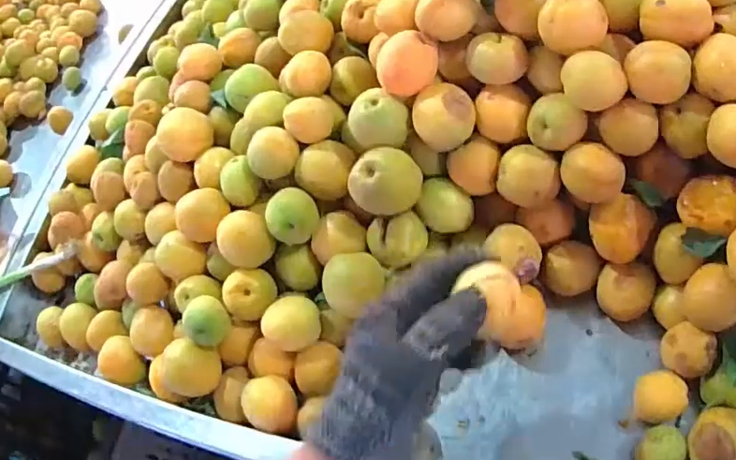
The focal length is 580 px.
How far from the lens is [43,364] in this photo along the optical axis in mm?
537

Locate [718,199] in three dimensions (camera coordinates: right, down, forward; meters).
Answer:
(0.250, -0.022, 0.358)

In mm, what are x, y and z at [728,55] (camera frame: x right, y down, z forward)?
(251, -124, 336)

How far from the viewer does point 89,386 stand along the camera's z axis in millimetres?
505

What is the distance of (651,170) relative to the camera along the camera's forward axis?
0.40 meters

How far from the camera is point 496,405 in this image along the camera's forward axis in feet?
1.46

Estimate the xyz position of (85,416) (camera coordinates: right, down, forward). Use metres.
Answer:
(-0.563, 0.361, 0.996)

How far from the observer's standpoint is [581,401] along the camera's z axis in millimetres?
423

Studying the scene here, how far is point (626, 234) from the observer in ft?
1.31

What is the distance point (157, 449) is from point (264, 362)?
0.40 m

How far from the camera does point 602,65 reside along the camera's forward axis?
1.222ft

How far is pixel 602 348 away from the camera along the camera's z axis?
17.43 inches

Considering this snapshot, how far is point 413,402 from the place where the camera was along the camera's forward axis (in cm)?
29.7
